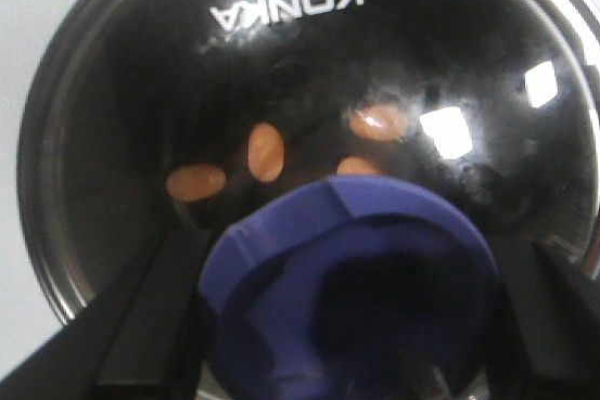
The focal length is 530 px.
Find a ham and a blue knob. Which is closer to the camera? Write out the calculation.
Ham: pixel (264, 150), depth ~ 23.6 cm
Blue knob: pixel (346, 305), depth ~ 9.7 cm
Compare the depths: 9.7 < 23.6
Answer: blue knob
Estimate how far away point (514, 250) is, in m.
0.103
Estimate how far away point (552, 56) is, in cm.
17.6
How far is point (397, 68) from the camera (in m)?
0.218
